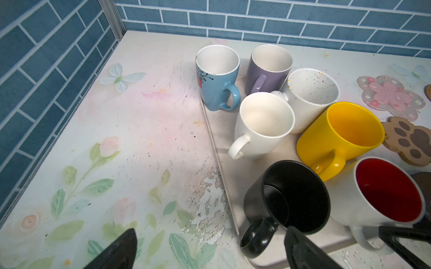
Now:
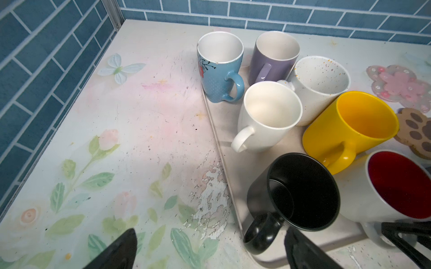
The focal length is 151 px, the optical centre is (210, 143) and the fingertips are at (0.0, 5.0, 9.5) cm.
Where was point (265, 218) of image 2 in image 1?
[261, 223]
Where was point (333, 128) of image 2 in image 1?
[324, 137]
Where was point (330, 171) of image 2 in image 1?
[321, 178]
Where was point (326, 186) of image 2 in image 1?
[318, 191]
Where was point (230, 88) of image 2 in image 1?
[227, 97]
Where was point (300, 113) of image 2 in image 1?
[292, 123]
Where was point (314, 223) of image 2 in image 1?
[307, 227]
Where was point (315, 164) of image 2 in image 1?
[307, 171]
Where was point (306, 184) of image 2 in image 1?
[299, 190]
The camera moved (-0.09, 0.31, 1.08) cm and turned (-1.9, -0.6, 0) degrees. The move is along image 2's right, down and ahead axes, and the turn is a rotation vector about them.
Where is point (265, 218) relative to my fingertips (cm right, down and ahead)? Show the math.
Same point in image 1: (261, 223)
Lens distortion: small
Corrected for the turn = (261, 223) rotated by (1.9, 0.6, 0) degrees = (262, 217)
Parallax in x = 262 - 265 = -3 px, too small to triangulate
Depth by eye ≈ 17.6 cm
Right of the camera ≈ 6.4 cm
Down from the camera ≈ 8.2 cm
From the fingertips = (right, down, depth) - fingertips = (6.4, 8.2, 17.6) - (0.0, 5.0, 9.5) = (6.4, 3.2, 8.1) cm
If I closed now, would that point be between the fingertips? no
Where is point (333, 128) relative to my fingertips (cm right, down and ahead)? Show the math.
Same point in image 1: (324, 137)
Lens distortion: small
Corrected for the turn = (324, 137) rotated by (1.9, 0.6, 0) degrees = (327, 132)
Parallax in x = 327 - 333 = -6 px, too small to triangulate
Depth by eye ≈ 22.4 cm
Right of the camera ≈ 18.2 cm
Down from the camera ≈ -2.0 cm
From the fingertips = (right, down, depth) - fingertips = (18.2, -2.0, 22.4) - (0.0, 5.0, 9.5) = (18.2, -7.0, 12.9) cm
If I closed now, would that point be between the fingertips? no
